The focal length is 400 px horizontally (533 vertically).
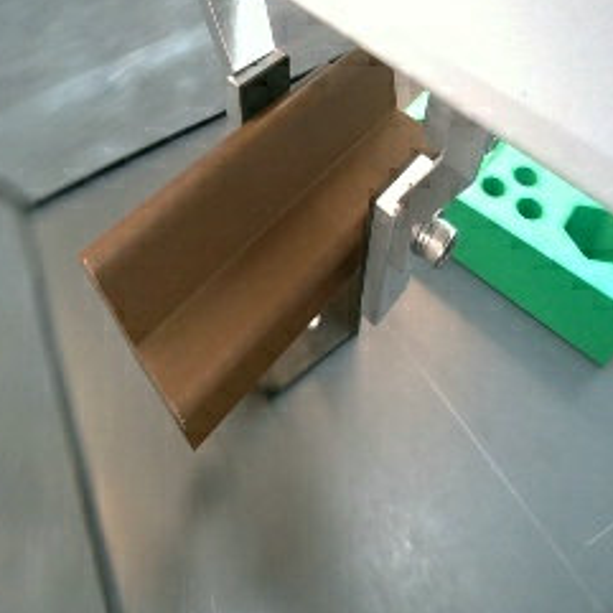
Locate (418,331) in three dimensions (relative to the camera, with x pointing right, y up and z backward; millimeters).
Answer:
(93, -16, -332)

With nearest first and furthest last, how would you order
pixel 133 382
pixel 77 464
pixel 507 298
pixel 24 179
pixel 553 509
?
pixel 553 509 < pixel 77 464 < pixel 133 382 < pixel 507 298 < pixel 24 179

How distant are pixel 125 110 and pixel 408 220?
43.5 centimetres

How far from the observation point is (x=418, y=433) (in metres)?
0.29

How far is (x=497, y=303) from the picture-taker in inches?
13.50

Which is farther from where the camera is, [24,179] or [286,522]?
[24,179]

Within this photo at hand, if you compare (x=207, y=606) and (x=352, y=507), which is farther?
(x=352, y=507)

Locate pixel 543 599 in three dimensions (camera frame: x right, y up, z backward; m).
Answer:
(0.143, -0.133, -0.238)

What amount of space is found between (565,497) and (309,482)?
173mm

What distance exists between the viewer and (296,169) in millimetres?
131

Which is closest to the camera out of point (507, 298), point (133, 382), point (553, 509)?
point (553, 509)

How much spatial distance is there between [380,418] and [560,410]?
0.441ft

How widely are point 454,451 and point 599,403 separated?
11.7cm

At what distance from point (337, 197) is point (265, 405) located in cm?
19.6

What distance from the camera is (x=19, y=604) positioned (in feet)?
0.69

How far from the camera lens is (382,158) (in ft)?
0.46

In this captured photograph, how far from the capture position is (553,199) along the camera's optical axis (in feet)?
1.08

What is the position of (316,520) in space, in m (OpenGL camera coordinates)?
(0.007, -0.107, -0.264)

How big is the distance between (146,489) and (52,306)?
0.17 m

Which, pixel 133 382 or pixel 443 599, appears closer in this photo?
pixel 443 599

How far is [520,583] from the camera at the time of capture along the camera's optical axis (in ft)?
0.80

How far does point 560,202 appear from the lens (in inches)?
12.88

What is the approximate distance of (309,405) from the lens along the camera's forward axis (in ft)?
1.00
